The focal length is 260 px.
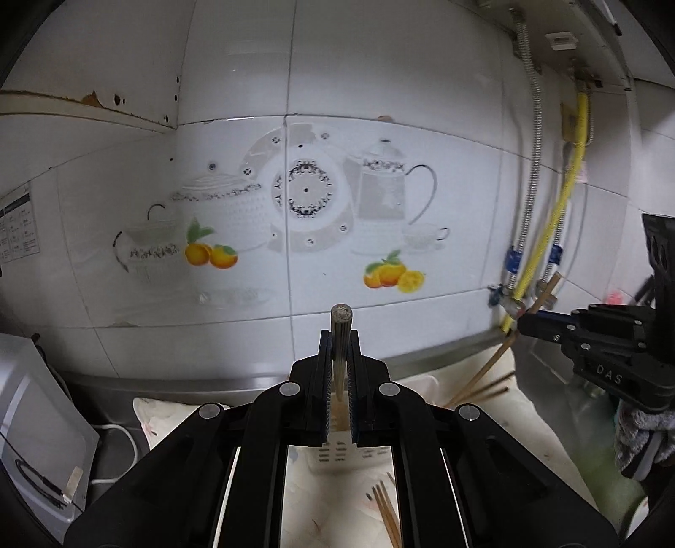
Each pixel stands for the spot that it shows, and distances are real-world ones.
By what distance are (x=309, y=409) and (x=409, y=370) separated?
39.6cm

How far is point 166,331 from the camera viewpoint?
30.1cm

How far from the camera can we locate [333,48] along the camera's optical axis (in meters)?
0.22

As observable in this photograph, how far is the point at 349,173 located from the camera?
0.29 m

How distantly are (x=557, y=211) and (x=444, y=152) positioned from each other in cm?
25.0

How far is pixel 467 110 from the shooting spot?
287 mm

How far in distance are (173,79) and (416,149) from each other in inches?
11.84

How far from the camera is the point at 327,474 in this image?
316 mm

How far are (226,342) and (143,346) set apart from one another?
14.1cm

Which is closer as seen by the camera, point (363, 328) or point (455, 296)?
point (363, 328)

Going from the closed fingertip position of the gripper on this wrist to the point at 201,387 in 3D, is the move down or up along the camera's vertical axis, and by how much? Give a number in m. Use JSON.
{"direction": "down", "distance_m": 0.144}

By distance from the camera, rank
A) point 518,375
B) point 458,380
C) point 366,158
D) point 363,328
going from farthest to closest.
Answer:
point 518,375
point 458,380
point 363,328
point 366,158

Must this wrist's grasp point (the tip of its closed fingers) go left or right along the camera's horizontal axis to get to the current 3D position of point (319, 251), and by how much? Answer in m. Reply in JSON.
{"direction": "left", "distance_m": 0.025}

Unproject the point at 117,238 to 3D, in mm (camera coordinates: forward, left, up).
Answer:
(233, 276, 42)

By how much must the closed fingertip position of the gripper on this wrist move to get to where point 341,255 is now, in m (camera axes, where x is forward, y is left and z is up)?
(0.198, -0.002, 0.056)

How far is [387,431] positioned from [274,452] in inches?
1.27

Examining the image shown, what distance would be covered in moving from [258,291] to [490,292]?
0.42 metres

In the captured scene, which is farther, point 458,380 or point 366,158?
point 458,380

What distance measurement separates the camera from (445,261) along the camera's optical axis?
14.95 inches

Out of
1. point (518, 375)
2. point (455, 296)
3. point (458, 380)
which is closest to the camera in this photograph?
point (455, 296)

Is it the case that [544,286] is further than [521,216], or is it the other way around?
[544,286]

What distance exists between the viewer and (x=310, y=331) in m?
0.36

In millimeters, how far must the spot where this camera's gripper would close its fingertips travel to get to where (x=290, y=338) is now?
247

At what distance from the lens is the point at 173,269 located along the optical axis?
0.898 feet

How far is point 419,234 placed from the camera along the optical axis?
34.7 cm

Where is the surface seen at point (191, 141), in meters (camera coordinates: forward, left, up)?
(0.223, 0.161, 0.142)

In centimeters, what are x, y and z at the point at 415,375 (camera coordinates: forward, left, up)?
(42.9, -13.5, -18.6)
